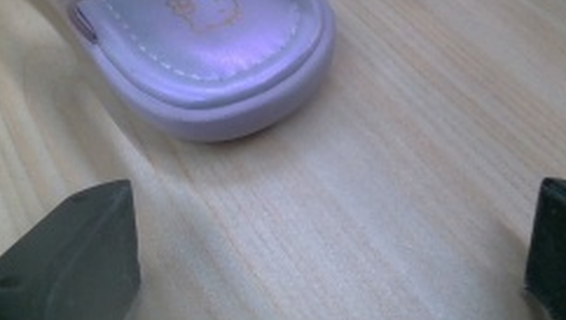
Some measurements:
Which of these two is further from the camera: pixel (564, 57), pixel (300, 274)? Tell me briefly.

Pixel (564, 57) is further.

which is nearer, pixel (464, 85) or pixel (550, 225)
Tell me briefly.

Pixel (550, 225) is closest.

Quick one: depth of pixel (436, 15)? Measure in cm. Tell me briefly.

Roughly 14.0 cm.

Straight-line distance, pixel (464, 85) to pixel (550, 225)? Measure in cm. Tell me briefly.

I get 5.7 cm.

